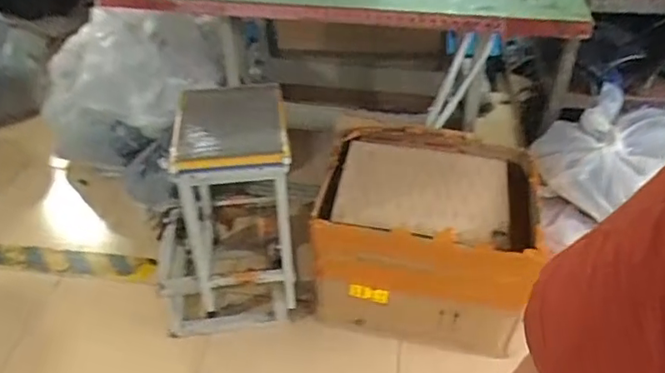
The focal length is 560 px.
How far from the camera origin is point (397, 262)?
130.4 centimetres

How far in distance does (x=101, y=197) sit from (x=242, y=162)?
1.058m

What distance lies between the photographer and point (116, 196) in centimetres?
195.7

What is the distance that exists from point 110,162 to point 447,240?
118.5cm

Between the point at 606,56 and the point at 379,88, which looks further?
the point at 379,88

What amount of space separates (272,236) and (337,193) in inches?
11.24

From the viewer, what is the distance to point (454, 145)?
1.532 metres

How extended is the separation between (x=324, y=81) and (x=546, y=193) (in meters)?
0.895

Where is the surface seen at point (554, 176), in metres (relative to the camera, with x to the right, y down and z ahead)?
(0.581, -0.025, 1.471)

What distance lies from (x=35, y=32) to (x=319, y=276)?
68.45 inches

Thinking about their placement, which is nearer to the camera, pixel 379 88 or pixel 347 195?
pixel 347 195

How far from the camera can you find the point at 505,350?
4.533 ft

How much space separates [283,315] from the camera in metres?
1.528

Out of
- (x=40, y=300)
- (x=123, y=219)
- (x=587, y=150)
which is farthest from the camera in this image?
(x=123, y=219)

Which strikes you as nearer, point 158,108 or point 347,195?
point 347,195

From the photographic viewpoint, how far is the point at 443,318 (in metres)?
1.373

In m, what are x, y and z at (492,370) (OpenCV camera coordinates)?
(0.399, 0.457, 1.397)

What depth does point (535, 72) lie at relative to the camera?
2.316 m

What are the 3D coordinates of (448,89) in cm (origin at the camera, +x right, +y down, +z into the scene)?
(31.6, -26.4, 152.8)

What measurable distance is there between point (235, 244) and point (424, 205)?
2.116ft

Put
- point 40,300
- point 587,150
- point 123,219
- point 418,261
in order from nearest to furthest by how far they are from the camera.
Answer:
point 418,261 < point 587,150 < point 40,300 < point 123,219

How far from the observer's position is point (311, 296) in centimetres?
153.9

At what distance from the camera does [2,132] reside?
201.5 cm
